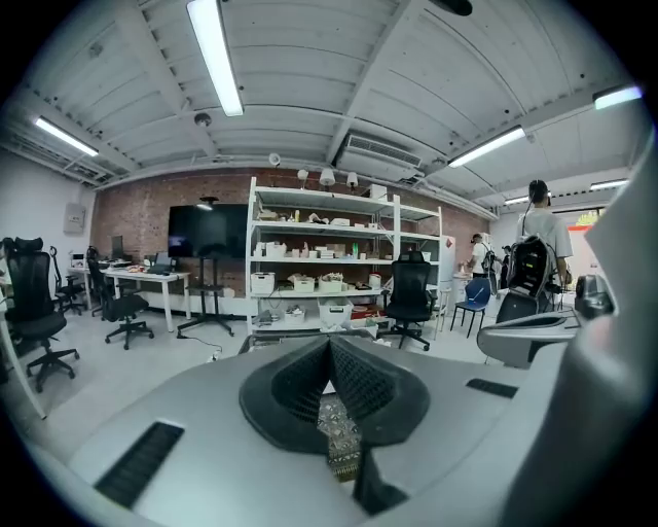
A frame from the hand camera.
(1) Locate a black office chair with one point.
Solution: (x=410, y=293)
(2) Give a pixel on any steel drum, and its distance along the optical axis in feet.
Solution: I don't see the steel drum anywhere in the frame.
